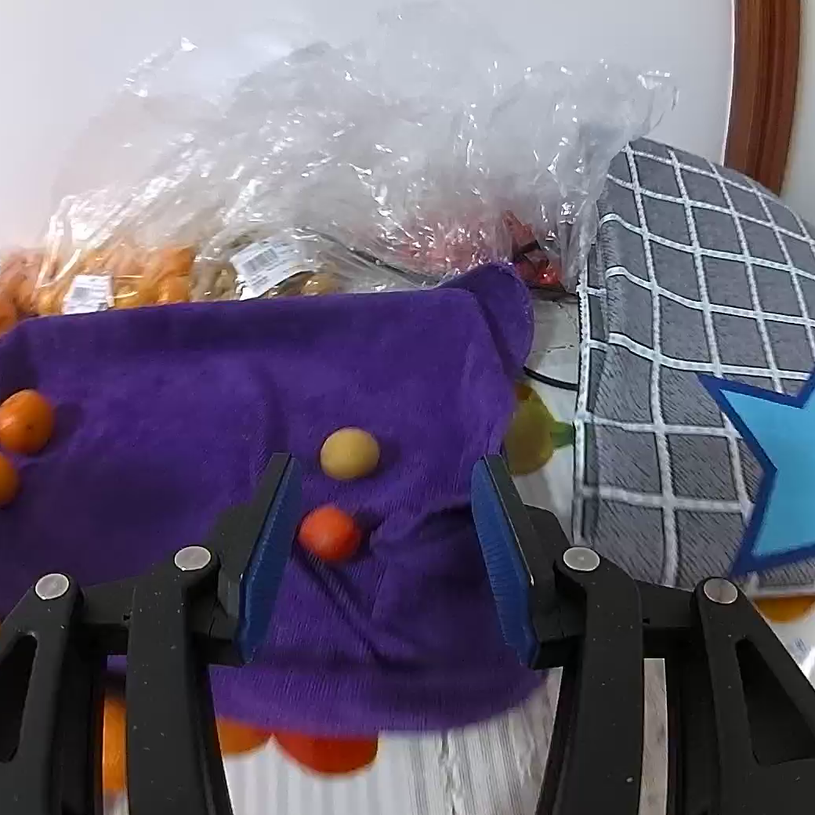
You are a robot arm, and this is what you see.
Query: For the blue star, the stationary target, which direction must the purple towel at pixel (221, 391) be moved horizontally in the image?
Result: right
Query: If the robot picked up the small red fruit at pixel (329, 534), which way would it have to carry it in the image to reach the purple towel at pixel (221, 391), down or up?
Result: up
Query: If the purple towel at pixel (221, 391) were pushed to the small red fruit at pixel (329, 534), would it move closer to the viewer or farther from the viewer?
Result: closer
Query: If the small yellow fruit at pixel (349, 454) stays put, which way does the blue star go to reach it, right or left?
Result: left
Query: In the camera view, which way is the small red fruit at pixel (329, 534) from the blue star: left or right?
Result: left
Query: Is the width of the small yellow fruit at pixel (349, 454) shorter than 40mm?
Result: yes
